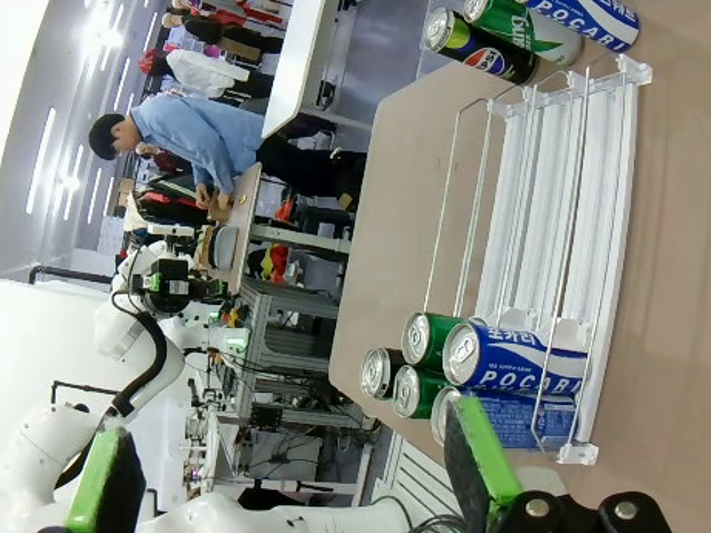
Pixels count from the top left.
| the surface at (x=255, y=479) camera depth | 295 cm |
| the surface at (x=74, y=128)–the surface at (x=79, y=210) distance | 86 cm |
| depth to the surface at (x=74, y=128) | 428 cm |
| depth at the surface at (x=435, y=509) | 92 cm |
